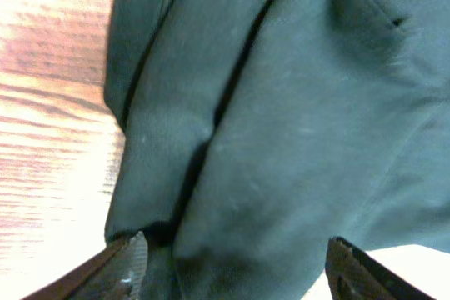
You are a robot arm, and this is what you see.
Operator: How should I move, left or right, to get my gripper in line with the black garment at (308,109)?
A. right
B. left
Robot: A. right
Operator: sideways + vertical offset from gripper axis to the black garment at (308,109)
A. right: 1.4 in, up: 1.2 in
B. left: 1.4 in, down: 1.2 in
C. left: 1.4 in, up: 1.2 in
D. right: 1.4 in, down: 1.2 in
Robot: A. right: 1.4 in, up: 1.2 in
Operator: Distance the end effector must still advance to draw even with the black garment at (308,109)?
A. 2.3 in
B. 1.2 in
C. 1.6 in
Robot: A. 2.3 in
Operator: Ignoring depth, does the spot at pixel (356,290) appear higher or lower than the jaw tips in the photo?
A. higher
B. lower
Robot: B. lower
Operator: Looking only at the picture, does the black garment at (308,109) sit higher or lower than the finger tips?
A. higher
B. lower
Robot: A. higher
